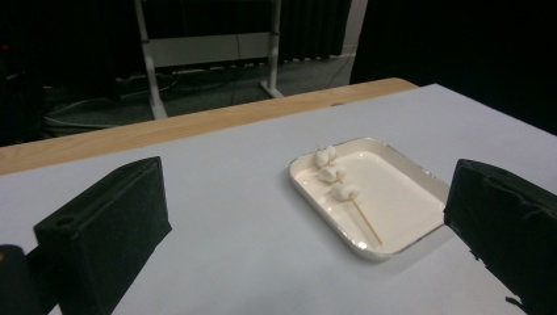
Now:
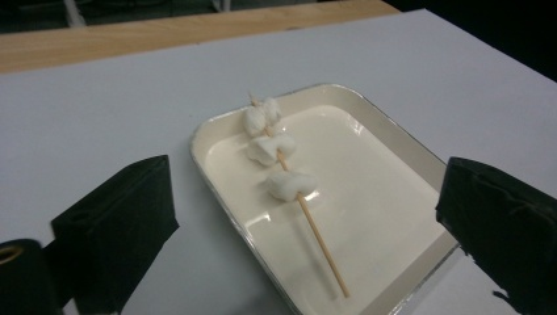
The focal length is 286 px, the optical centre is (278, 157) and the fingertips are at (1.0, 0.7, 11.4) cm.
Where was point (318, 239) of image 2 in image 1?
[364, 218]
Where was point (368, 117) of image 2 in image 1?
[390, 157]
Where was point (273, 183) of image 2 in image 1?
[336, 189]
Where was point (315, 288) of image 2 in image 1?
[364, 242]
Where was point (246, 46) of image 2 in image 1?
[308, 117]
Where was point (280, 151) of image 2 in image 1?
[338, 174]
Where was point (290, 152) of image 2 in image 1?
[344, 175]
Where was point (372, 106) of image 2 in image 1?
[392, 150]
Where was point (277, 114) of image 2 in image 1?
[335, 155]
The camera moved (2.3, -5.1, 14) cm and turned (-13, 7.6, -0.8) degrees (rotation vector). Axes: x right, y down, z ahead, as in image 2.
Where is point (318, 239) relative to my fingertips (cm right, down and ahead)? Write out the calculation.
Same point in image 1: (364, 218)
Lens distortion: small
Corrected for the turn = (364, 218) rotated by (13, -7.6, 0.8) degrees = (322, 152)
Disparity in y = 152 − 239 = -87 px
Pixels from centre = 152 − 157 = -5 px
Depth = (focal length × move down − pixels from centre × move ahead) / disparity = (286 × (-5.1) − (-5) × 14) / (-87) = (-1458.6 − (-70)) / (-87) = -1388.6 / (-87) = 16.0 cm
Right of the camera = (x − centre x) × depth / focal length = (318 − 278) × 16.0 / 286 = 2.2 cm
Down from the camera = (y − centre y) × depth / focal length = (239 − 157) × 16.0 / 286 = 4.6 cm
From the fingertips = (right, down, depth) − fingertips = (2.2, 4.6, 16.0) − (1.0, 0.7, 11.4) = (1.2, 3.9, 4.6) cm
Would the fingertips close on that exact spot? no
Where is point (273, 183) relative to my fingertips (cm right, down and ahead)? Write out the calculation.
Same point in image 1: (336, 189)
Lens distortion: small
Corrected for the turn = (336, 189) rotated by (13, -7.6, 0.8) degrees = (297, 124)
Disparity in y = 124 − 183 = -59 px
Pixels from centre = 124 − 157 = -33 px
Depth = (focal length × move down − pixels from centre × move ahead) / disparity = (286 × (-5.1) − (-33) × 14) / (-59) = (-1458.6 − (-462)) / (-59) = -996.6 / (-59) = 16.9 cm
Right of the camera = (x − centre x) × depth / focal length = (273 − 278) × 16.9 / 286 = -0.3 cm
Down from the camera = (y − centre y) × depth / focal length = (183 − 157) × 16.9 / 286 = 1.5 cm
From the fingertips = (right, down, depth) − fingertips = (-0.3, 1.5, 16.9) − (1.0, 0.7, 11.4) = (-1.3, 0.8, 5.5) cm
Would the fingertips close on that exact spot? no
